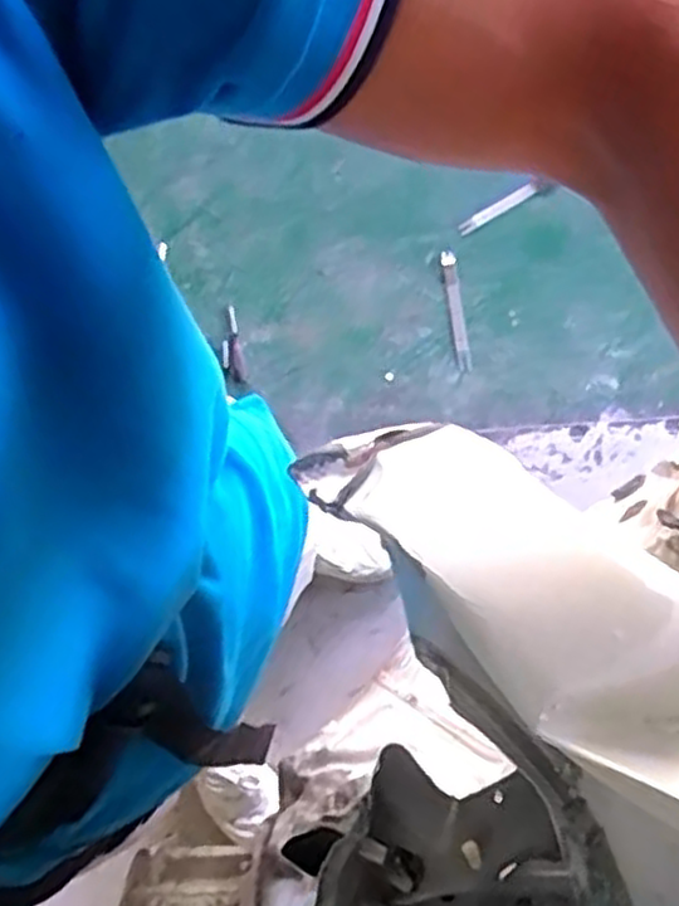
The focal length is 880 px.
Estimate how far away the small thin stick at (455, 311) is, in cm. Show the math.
Endpoints: (446, 250), (464, 373)
Physical size ≈ 23.6 cm
Size in the image = √((464 - 446)² + (373 - 250)²) = 124 px
Distance from the camera = focal length · physical size / size in the image = 880 · 23.6 / 124 = 167.5 cm
